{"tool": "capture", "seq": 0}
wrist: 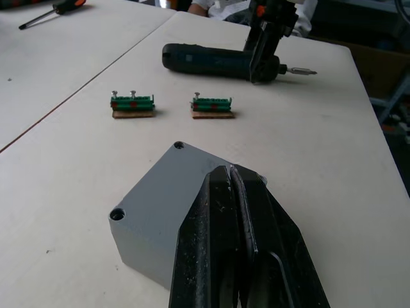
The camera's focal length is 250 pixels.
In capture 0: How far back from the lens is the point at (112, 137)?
It's about 260 mm away.

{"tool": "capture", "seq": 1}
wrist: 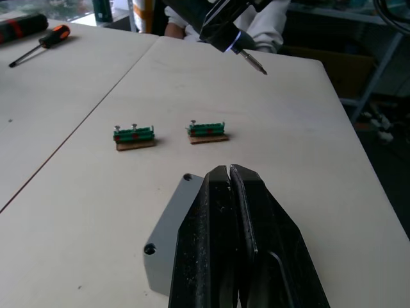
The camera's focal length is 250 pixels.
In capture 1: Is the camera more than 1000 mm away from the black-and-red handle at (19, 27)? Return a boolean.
False

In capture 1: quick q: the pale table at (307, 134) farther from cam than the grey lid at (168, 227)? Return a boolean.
True

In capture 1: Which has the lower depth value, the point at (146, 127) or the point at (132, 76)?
That's the point at (146, 127).

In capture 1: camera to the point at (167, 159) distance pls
Estimated at 297 mm.

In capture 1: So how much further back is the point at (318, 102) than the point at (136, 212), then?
190 mm, approximately.

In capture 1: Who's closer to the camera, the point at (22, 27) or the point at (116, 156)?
It's the point at (116, 156).

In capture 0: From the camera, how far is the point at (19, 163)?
Depth: 222 mm.

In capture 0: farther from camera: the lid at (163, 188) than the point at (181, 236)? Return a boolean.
True

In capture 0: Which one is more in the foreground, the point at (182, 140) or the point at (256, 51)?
The point at (182, 140), I think.

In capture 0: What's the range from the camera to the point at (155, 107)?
305 mm or so.

